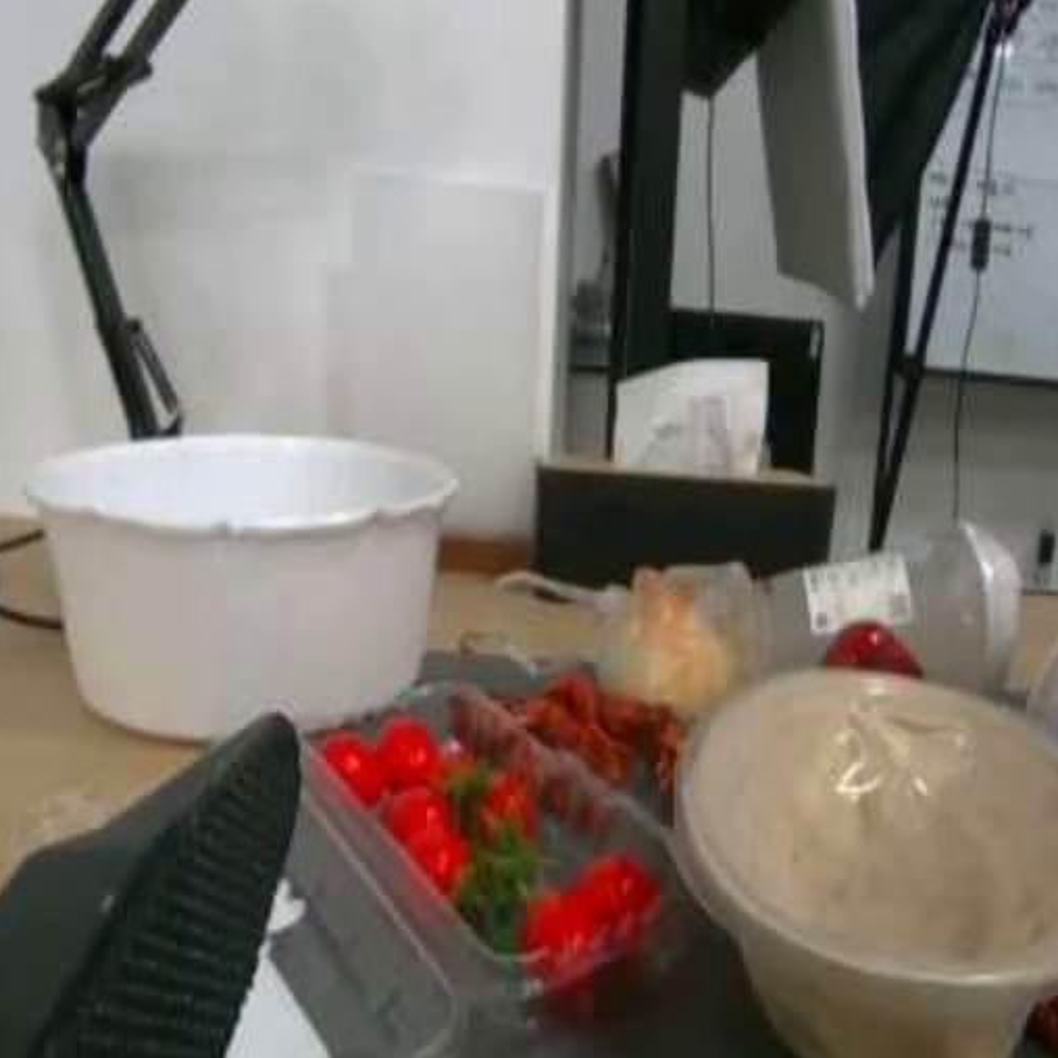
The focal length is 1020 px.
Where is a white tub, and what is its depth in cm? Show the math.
Pixel: (232, 569)
Opposite edges: (62, 602), (435, 562)
Size in the image = √((435 - 62)² + (602 - 562)²) = 375 px
Real size ≈ 18.0 cm
Distance = focal length × real size / size in the image = 1020 × 18.0 / 375 = 49.0 cm
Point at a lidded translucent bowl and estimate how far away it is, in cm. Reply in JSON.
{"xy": [900, 882], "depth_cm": 36.3}
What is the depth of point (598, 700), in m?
0.528
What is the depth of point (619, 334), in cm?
100.8
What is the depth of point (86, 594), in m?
0.479
